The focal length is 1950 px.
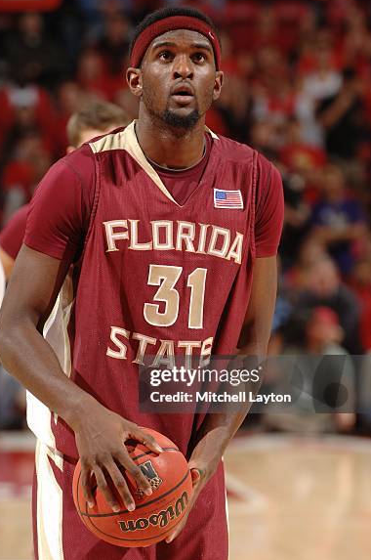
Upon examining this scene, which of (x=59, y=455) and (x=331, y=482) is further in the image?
(x=331, y=482)

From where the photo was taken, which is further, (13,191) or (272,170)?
(13,191)

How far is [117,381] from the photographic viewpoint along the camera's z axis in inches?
191

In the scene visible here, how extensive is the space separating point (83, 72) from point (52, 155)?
2018 millimetres

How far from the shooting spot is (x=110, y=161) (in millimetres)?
4919

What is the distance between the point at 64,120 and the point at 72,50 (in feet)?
7.64

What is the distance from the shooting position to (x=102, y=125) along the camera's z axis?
26.5ft

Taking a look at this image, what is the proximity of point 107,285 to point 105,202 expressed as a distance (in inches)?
8.2

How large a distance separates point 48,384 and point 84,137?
12.4 ft

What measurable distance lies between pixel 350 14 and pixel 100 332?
19.7 meters

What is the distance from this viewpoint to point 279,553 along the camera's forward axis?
10.8 metres

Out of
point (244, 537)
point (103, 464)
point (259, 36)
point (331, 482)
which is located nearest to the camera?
point (103, 464)

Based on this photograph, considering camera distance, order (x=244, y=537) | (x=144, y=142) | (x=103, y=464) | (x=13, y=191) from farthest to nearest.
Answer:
(x=13, y=191) → (x=244, y=537) → (x=144, y=142) → (x=103, y=464)

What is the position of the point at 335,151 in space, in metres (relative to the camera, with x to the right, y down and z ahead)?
(1.72, -1.46, 22.36)

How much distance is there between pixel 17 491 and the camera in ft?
44.5

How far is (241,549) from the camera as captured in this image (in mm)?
10950

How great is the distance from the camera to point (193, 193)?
16.3ft

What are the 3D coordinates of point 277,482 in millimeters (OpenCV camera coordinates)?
(671, 1470, 14200)

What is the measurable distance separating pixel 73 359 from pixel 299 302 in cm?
1173

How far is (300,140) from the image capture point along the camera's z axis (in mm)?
21316

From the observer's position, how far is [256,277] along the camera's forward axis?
5.28 metres

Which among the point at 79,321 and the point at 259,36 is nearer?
the point at 79,321

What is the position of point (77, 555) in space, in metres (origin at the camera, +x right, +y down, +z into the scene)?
(-0.27, 0.69, 4.92)
